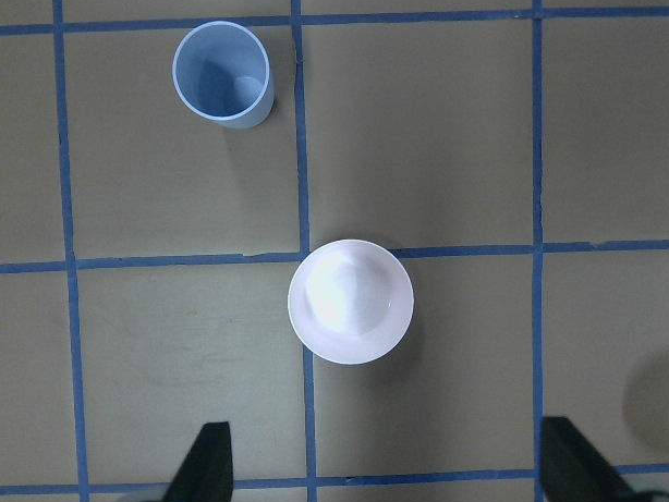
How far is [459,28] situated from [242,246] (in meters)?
0.310

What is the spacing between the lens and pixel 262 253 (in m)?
0.520

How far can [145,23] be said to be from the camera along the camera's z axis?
0.508 metres

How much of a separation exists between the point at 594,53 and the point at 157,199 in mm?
467

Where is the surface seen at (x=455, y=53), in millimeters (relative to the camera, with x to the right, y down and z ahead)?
(122, -199, 506)

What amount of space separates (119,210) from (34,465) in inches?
11.16

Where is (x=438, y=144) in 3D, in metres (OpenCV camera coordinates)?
(0.106, -0.109, 0.512)

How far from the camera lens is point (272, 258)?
1.705 feet

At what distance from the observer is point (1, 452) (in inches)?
20.98

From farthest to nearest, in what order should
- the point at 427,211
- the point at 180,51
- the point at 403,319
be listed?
the point at 427,211 > the point at 403,319 > the point at 180,51

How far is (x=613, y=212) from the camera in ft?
1.684

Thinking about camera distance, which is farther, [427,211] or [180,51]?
[427,211]

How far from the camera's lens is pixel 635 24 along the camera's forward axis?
502 mm

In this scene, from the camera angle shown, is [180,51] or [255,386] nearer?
[180,51]

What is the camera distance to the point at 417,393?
52.6cm

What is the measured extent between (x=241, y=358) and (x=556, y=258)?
0.341 metres

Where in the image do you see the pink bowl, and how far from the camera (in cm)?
[351,302], 51.7 cm

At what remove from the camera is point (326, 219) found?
517 millimetres
